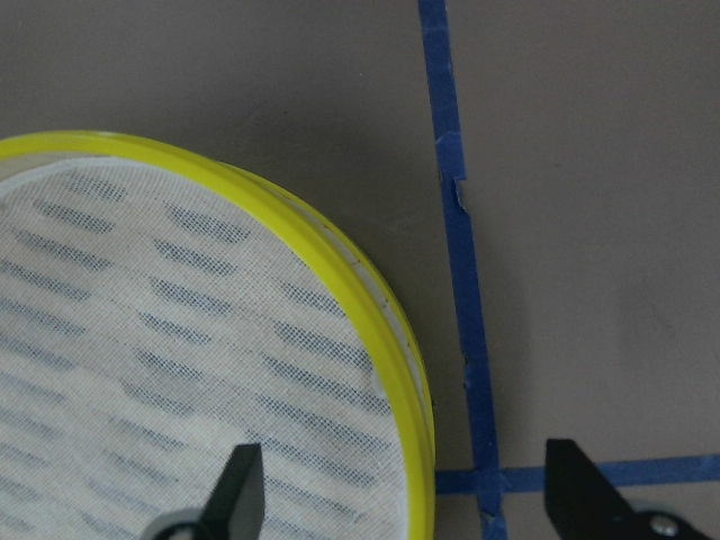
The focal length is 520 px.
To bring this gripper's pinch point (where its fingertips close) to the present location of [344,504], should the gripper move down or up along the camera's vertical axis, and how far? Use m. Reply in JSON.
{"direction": "down", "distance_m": 0.026}

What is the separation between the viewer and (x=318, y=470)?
0.614 ft

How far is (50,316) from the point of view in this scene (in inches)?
7.84

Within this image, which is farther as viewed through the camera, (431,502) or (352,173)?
(352,173)

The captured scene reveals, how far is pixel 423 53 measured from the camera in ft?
0.649

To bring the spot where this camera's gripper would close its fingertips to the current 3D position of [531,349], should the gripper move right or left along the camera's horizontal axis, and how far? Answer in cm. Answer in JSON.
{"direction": "right", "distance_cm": 5.3}

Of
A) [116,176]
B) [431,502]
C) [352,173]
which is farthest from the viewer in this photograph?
[352,173]

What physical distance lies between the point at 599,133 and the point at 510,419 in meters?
0.112

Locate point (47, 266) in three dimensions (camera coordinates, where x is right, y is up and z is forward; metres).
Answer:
(-0.119, 0.002, 0.197)

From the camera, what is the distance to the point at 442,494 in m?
0.208

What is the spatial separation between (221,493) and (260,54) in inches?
6.37

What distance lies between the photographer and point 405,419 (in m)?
0.144

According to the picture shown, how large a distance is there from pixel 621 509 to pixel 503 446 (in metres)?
0.093

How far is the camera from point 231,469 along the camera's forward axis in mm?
132

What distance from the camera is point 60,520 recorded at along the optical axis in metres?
0.205

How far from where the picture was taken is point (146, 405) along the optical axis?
0.197 metres

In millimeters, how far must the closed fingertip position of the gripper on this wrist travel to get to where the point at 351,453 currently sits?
30

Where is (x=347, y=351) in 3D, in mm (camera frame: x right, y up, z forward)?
(-5, -28, 182)

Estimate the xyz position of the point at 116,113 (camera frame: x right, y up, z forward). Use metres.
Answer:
(-0.102, 0.065, 0.217)

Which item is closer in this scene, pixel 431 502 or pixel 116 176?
pixel 431 502

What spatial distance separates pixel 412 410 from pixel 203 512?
5.9cm

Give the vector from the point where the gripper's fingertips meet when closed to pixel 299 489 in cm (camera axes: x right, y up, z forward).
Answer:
(-3.4, -2.2, 2.9)

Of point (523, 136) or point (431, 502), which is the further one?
point (523, 136)

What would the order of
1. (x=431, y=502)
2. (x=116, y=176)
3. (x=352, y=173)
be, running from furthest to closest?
(x=352, y=173)
(x=116, y=176)
(x=431, y=502)

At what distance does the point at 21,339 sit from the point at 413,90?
7.02 inches

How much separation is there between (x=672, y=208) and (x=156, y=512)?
222 millimetres

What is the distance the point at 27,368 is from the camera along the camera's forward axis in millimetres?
202
